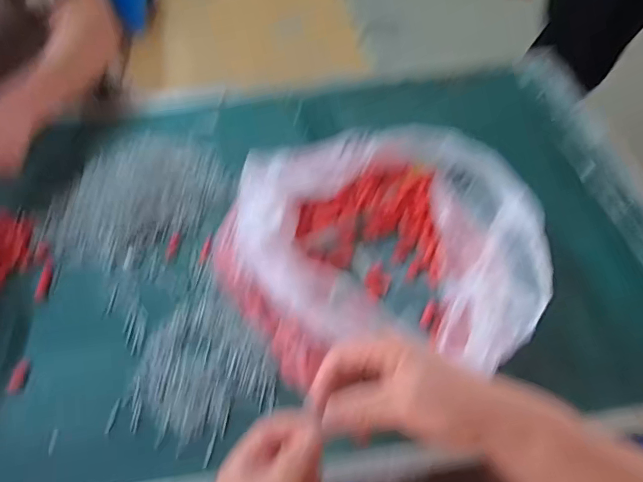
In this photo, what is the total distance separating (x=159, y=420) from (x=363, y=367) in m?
0.262

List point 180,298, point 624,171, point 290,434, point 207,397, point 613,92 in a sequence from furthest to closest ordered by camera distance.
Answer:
point 613,92, point 624,171, point 180,298, point 207,397, point 290,434

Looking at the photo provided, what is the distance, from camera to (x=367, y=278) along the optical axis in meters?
0.543

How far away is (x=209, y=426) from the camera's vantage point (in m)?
0.444

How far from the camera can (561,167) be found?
660 mm

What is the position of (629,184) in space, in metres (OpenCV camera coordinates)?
(0.428, -0.079, 0.634)

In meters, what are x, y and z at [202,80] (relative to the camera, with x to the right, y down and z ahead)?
(-0.599, -0.802, 2.082)

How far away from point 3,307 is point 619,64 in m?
1.587

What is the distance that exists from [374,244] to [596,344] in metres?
0.277

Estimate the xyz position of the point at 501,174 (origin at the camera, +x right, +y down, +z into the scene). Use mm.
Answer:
(207, -77, 514)

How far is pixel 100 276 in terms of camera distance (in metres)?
0.524

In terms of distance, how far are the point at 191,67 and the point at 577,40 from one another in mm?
1636

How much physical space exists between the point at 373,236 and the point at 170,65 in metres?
1.949

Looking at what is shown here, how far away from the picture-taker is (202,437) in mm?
438

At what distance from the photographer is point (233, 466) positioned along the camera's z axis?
28.9 cm

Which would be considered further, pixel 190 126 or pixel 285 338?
pixel 190 126

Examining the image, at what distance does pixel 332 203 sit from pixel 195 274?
20.6 centimetres

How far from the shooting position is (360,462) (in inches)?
22.92

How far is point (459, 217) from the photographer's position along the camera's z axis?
1.809 feet

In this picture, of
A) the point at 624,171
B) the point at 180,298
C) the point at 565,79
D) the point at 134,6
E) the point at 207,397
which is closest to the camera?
the point at 207,397

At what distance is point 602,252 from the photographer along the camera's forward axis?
57.3 cm

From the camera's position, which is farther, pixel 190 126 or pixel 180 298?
pixel 190 126
